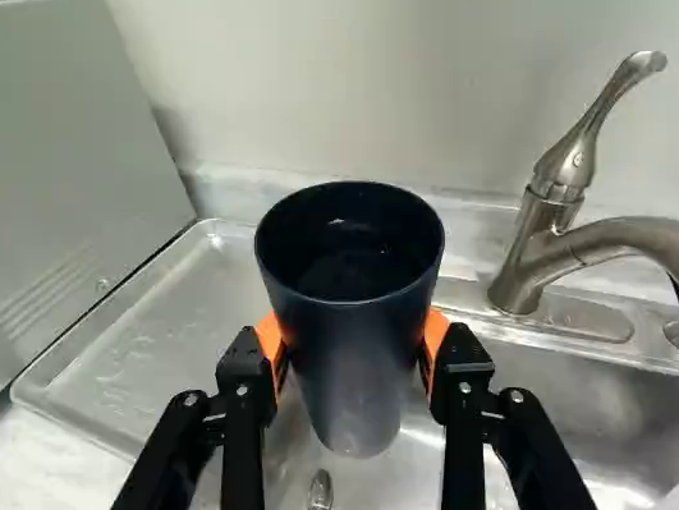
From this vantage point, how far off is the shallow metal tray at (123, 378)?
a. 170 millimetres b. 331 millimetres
b. 331 millimetres
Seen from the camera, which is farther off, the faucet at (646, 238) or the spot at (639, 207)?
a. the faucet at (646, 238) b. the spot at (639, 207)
b. the spot at (639, 207)
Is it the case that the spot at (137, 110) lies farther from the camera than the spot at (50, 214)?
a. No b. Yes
b. Yes
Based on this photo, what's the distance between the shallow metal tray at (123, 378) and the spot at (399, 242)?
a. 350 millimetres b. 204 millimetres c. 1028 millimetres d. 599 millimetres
a. 350 millimetres
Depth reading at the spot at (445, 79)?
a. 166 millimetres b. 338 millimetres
b. 338 millimetres
